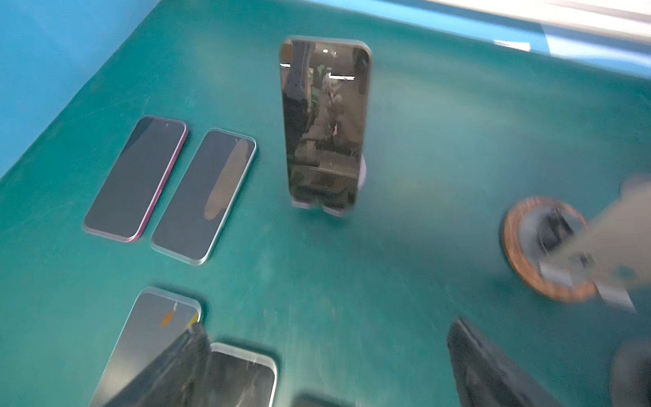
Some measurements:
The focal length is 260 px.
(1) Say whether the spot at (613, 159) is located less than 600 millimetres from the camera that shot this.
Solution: yes
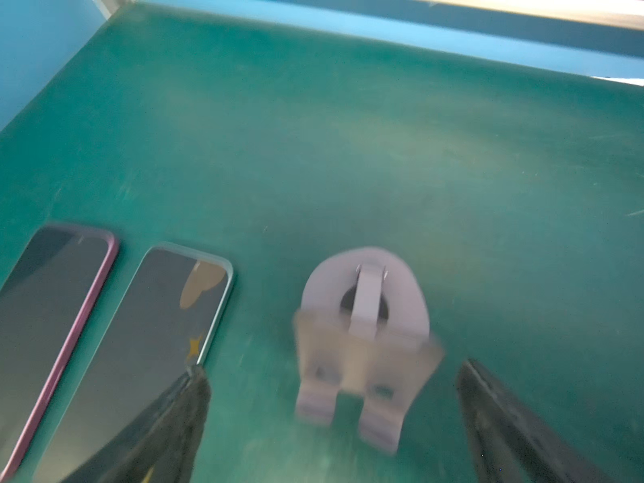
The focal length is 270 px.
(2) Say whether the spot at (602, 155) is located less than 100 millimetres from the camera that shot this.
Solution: no
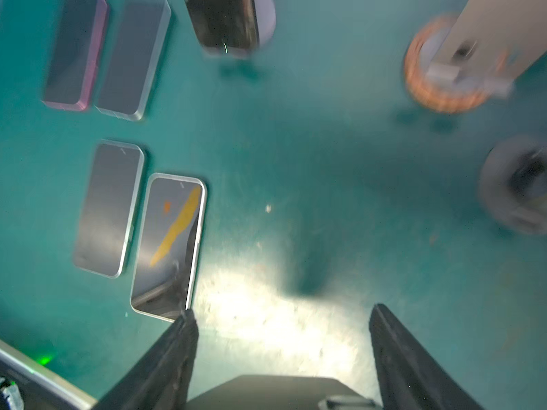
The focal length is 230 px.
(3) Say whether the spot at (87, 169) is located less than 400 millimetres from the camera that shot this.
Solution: yes
